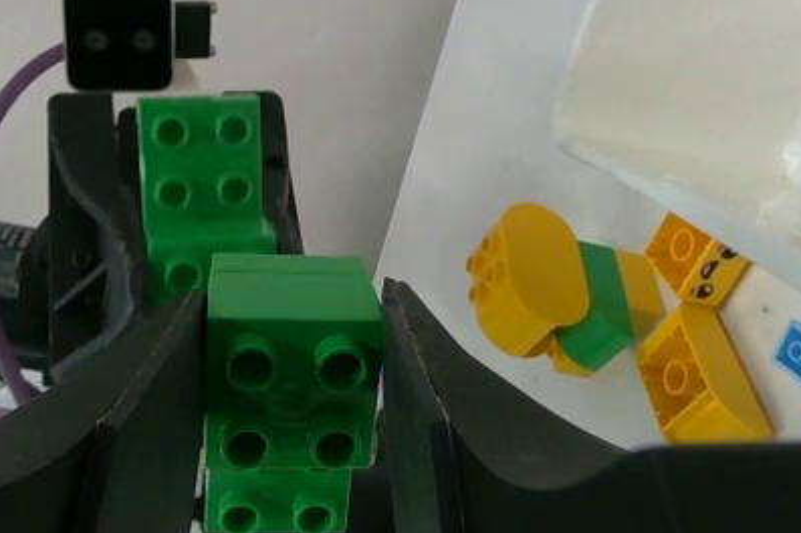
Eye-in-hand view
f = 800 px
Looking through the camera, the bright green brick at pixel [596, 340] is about 33.8 cm away.
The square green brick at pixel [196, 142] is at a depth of 20.3 cm.
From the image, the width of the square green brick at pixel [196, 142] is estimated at 3.0 cm.
